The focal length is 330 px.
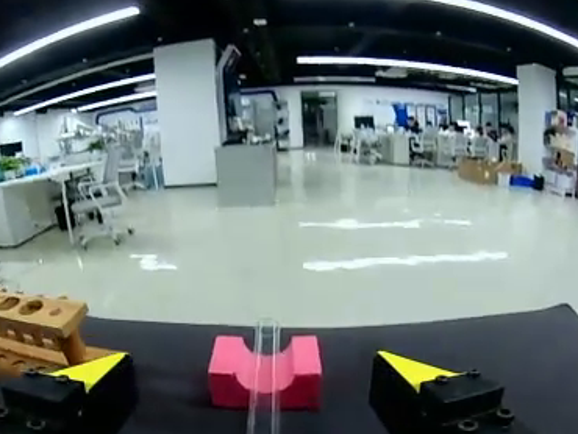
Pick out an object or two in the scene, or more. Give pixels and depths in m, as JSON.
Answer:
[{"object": "pink block", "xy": [291, 372], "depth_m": 0.213}]

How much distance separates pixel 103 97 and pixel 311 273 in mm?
5217

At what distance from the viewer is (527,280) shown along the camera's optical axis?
6.515 feet

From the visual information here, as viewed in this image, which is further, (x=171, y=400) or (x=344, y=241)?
(x=344, y=241)

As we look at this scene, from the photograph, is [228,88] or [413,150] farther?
[413,150]

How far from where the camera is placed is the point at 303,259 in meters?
2.444

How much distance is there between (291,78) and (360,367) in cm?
556.8

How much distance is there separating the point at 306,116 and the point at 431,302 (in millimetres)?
4262

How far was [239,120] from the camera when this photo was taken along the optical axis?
16.570 feet

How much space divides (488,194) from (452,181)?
2.468 feet

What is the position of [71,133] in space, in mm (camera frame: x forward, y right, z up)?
(3855, -3053, 1260)

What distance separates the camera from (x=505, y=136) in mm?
5142

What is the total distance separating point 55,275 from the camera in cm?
210.9

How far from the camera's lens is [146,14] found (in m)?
3.303

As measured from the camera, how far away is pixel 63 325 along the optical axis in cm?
17.0

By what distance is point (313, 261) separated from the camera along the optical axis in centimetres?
242.0

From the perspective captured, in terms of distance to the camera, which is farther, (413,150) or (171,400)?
(413,150)

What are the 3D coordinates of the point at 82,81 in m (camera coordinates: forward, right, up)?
(4.871, -3.739, 2.603)
